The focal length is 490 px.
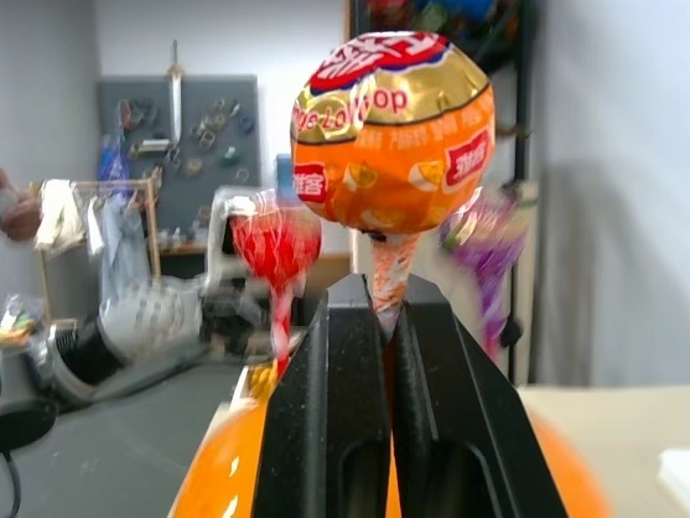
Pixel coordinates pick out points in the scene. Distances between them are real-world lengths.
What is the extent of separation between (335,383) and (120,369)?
35.1 centimetres

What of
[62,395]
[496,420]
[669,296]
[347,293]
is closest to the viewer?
[496,420]

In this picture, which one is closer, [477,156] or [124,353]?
[477,156]

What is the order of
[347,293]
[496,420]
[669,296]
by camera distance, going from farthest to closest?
[669,296] > [347,293] > [496,420]

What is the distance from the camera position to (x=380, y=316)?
0.260ft

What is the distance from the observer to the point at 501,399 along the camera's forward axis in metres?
0.06

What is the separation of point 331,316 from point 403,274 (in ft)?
0.05

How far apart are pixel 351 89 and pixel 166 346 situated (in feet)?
1.10

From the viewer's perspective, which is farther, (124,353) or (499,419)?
(124,353)

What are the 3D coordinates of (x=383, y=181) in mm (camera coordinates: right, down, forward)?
(6, -11, 70)

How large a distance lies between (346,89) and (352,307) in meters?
0.03

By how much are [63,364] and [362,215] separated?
35.8 cm

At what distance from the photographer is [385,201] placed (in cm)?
7.2

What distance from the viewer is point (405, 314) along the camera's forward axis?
3.01 inches

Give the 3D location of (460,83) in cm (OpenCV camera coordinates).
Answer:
(1.7, -2.6, 7.2)

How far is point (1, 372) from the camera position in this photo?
0.34 meters

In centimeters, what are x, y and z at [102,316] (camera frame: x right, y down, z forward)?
(-18.3, 4.3, 36.9)

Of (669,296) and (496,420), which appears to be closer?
(496,420)

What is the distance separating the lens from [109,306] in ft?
1.23

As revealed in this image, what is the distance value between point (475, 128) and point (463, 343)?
1.25 inches

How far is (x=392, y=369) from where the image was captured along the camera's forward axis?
0.07m

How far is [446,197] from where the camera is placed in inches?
2.85

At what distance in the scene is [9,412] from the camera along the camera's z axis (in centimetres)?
33.5
